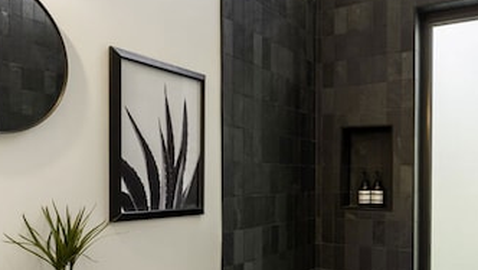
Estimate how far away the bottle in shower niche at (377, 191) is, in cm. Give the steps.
Edges: (378, 171), (378, 207)
Real size ≈ 21.1 cm
Apparent size = 207 - 171 = 36 px
Focal length ≈ 470 px
Depth = focal length * real size / apparent size = 470 * 21.1 / 36 = 275.5 cm
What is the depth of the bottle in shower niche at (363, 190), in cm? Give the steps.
Edges: (364, 171), (363, 205)
Real size ≈ 20.6 cm
Apparent size = sqrt((364 - 363)^2 + (205 - 171)^2) = 34 px
Depth = focal length * real size / apparent size = 470 * 20.6 / 34 = 284.8 cm
